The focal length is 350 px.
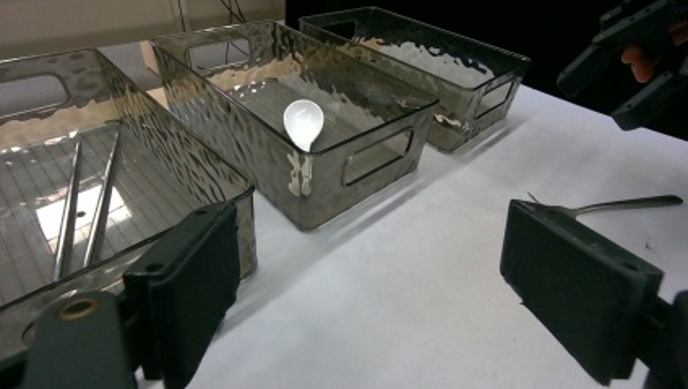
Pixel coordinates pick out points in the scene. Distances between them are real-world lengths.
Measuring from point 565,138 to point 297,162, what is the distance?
0.371 metres

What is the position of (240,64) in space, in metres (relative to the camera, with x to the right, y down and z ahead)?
(-0.129, -0.165, 0.444)

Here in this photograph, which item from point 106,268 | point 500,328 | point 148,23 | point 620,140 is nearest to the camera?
point 106,268

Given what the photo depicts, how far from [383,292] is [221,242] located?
17.9 cm

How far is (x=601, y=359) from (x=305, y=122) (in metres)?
0.336

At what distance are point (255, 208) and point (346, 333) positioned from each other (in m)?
0.130

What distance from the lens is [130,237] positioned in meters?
0.256

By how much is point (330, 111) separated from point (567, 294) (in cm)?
38.0

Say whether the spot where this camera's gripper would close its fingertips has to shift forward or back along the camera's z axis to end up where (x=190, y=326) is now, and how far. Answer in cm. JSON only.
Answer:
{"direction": "back", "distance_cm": 4.3}

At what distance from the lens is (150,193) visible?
29.3 cm

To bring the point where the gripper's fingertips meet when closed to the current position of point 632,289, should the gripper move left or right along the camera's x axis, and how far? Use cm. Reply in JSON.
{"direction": "right", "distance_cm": 3.8}

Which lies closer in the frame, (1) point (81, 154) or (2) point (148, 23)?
(1) point (81, 154)

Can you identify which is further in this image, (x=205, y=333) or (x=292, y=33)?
(x=292, y=33)

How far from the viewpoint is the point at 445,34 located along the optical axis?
485mm

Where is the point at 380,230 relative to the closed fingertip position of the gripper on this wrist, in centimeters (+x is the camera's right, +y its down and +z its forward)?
(2.0, 2.4, 17.5)

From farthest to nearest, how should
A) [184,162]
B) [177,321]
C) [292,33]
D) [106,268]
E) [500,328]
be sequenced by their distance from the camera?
[292,33] → [184,162] → [500,328] → [106,268] → [177,321]

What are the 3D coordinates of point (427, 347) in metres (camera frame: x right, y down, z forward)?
(0.053, 0.095, 0.216)

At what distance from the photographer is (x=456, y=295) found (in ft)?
0.810

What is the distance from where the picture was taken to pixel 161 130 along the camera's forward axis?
0.279 m

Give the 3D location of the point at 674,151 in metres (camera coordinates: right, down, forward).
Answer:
(0.422, -0.054, 0.444)

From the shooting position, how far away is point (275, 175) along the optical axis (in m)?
0.272

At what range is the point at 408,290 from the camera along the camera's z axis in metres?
0.246

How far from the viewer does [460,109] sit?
35.0cm

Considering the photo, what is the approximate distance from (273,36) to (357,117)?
0.164 metres

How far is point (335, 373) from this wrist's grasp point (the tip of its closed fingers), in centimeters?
13.1

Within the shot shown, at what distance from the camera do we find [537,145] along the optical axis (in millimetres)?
419

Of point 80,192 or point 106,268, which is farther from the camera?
point 80,192
